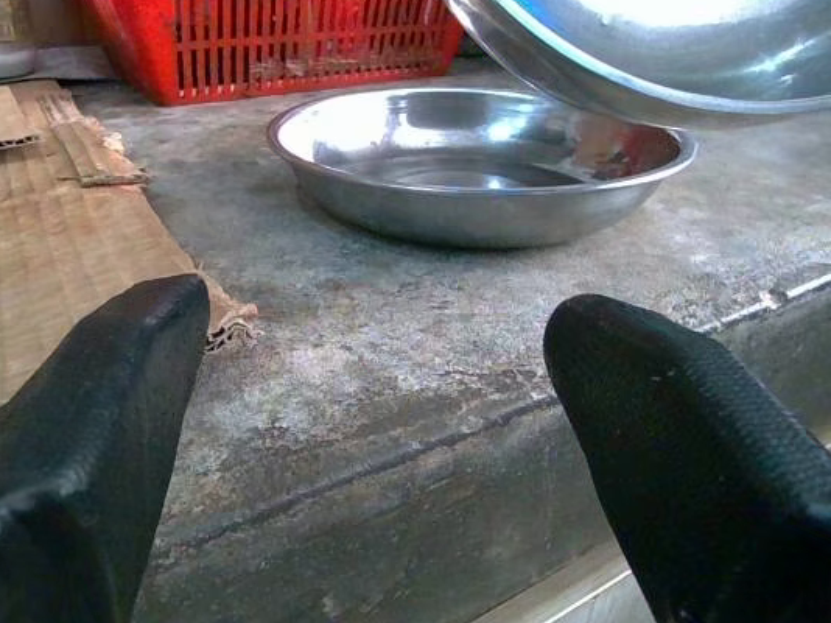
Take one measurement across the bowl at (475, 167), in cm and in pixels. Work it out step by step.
Real size ≈ 12.4 cm
Edge pixels: (289, 162), (673, 174)
Size in pixels = √((673 − 289)² + (174 − 162)²) = 384 px
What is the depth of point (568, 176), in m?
0.277
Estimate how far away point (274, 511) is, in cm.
12.4
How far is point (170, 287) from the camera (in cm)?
9.5
